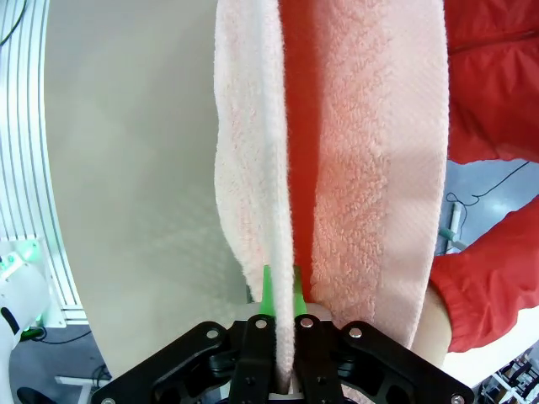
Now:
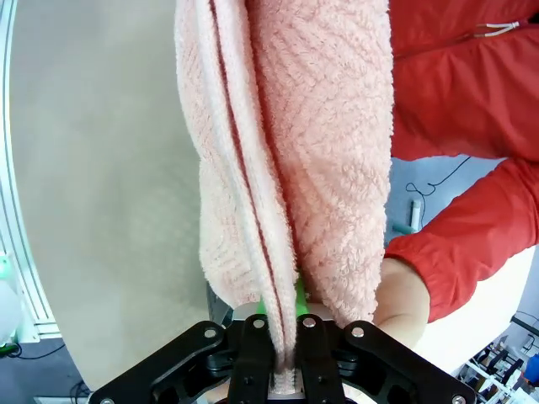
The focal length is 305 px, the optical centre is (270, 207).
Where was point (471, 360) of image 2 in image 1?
[496, 372]
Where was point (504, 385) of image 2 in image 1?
[524, 398]
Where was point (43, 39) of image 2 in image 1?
[81, 20]
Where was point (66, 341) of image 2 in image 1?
[91, 328]
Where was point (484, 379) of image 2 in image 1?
[505, 390]
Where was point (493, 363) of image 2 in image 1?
[515, 375]
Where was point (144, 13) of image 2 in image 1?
out of view
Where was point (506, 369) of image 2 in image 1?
[528, 383]
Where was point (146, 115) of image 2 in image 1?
[191, 102]
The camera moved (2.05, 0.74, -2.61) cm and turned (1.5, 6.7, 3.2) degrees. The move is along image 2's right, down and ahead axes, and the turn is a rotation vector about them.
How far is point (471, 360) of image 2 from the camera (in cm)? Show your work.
In image 1: (496, 372)
Lens distortion: too large to triangulate
Depth by eye ≈ 270.0 cm
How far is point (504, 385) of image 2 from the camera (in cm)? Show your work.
In image 1: (524, 398)
Lens distortion: too large to triangulate
Depth by eye ≈ 215.7 cm
